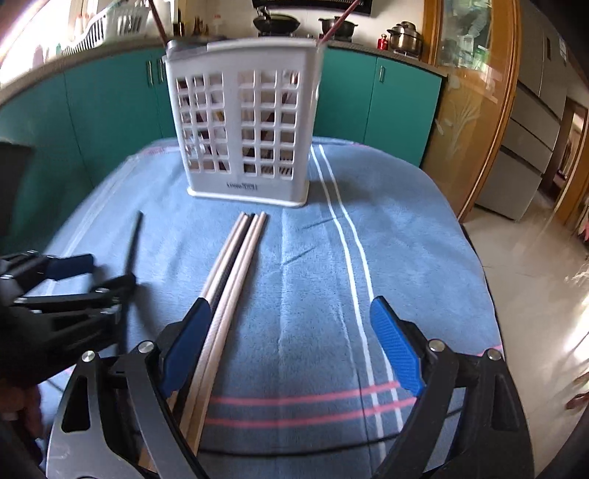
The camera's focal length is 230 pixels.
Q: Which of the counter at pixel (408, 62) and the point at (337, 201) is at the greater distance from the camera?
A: the counter at pixel (408, 62)
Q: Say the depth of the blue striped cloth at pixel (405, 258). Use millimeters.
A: approximately 186 millimeters
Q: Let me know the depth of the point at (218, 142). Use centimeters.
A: approximately 19.0 centimeters
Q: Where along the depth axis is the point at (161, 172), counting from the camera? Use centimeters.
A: approximately 27.6 centimeters
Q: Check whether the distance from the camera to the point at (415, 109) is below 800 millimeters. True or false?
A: false
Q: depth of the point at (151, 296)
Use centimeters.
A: approximately 15.0 centimeters
